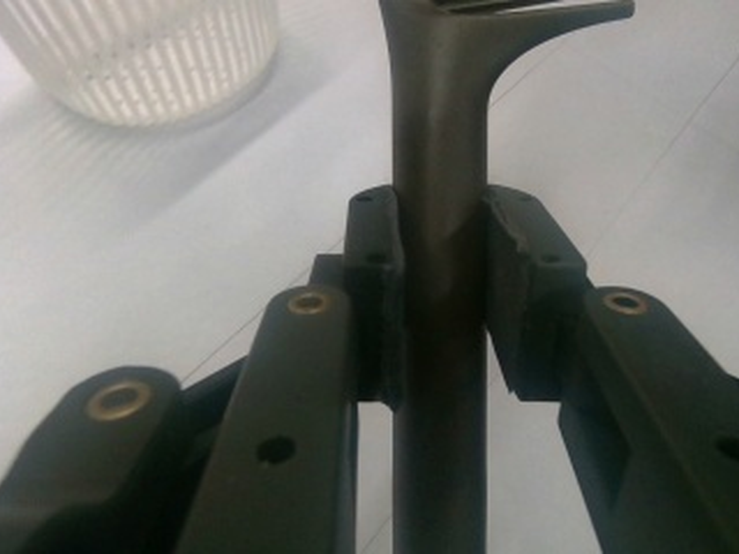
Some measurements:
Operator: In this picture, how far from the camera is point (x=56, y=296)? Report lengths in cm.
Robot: 21.4
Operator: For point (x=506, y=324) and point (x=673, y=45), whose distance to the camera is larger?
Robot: point (x=673, y=45)
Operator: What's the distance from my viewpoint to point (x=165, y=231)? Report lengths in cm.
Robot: 23.0
